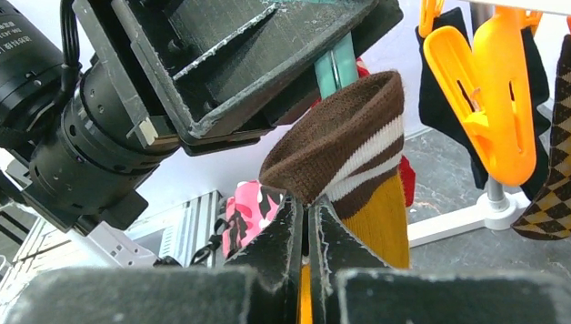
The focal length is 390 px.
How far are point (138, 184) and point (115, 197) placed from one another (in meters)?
0.015

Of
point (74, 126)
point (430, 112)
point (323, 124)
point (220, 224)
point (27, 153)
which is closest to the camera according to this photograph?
point (323, 124)

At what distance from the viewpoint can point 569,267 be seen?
0.495 meters

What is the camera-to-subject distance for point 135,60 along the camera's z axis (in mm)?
160

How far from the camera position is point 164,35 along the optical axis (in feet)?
0.502

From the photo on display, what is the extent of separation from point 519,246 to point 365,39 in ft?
1.736

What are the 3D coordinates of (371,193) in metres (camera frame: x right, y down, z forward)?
(0.032, 0.011, 0.143)

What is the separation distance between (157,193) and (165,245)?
0.133 metres

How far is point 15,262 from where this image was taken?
3.491 feet

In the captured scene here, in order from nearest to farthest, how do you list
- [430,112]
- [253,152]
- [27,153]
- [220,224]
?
[27,153] → [430,112] → [220,224] → [253,152]

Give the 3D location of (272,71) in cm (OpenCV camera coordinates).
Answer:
(-0.4, -3.1, 13.5)

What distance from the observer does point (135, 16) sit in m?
0.150

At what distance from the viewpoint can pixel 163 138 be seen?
0.492 feet

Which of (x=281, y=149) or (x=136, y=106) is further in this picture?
(x=136, y=106)

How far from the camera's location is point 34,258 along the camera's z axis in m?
1.043

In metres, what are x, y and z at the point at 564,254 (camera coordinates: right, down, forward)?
(0.380, 0.126, 0.511)

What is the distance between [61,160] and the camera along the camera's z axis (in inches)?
8.31

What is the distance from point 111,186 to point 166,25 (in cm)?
10.5

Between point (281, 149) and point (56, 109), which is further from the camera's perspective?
point (56, 109)

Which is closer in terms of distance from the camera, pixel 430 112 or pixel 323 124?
pixel 323 124

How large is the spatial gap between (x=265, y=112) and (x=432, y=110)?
0.994ft

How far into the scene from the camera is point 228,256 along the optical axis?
733 mm

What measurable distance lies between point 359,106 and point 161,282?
103 mm
